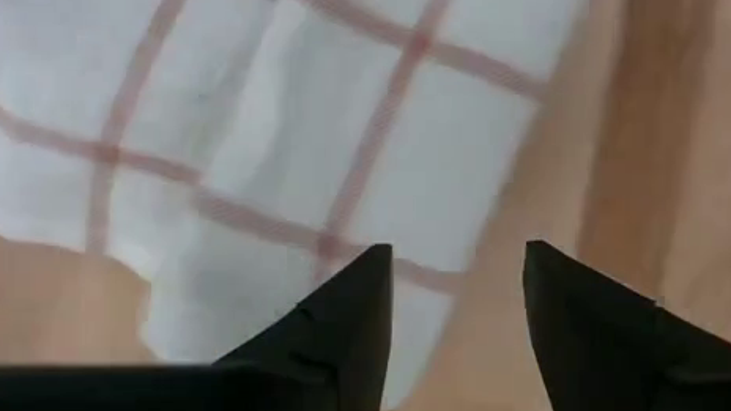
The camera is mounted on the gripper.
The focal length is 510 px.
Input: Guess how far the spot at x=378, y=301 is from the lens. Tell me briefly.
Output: Seen from the camera, the spot at x=378, y=301 lies at a depth of 8.3 centimetres.
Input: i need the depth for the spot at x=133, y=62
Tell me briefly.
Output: The spot at x=133, y=62 is at a depth of 18.1 centimetres.
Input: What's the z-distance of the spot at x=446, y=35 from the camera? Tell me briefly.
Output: The depth of the spot at x=446, y=35 is 16.4 centimetres.
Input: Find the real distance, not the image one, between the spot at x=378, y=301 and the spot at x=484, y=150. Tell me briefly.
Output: Straight-line distance, the spot at x=378, y=301 to the spot at x=484, y=150: 10.3 centimetres.
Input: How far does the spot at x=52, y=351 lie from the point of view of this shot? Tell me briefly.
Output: Measured from the camera, the spot at x=52, y=351 is 22.1 centimetres away.
